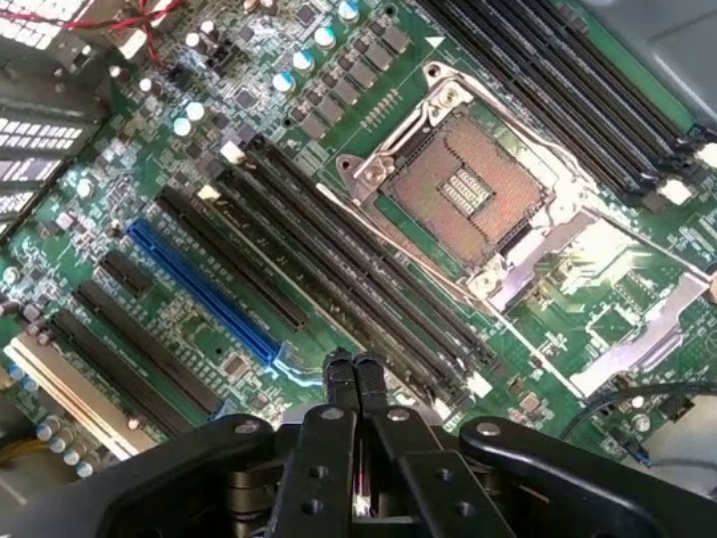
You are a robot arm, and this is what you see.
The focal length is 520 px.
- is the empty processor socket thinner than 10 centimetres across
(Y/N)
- Y.
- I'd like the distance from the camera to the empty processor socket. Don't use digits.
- Twenty-three centimetres.
